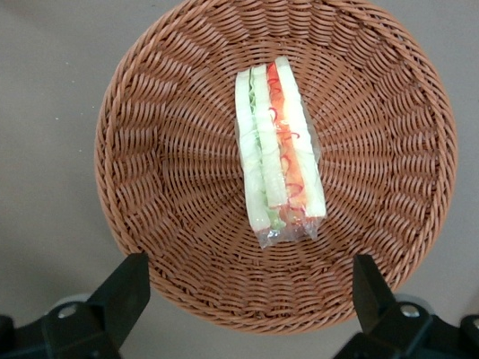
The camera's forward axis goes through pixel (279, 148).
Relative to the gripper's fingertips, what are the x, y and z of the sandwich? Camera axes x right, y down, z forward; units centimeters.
(1.1, -4.9, 6.5)

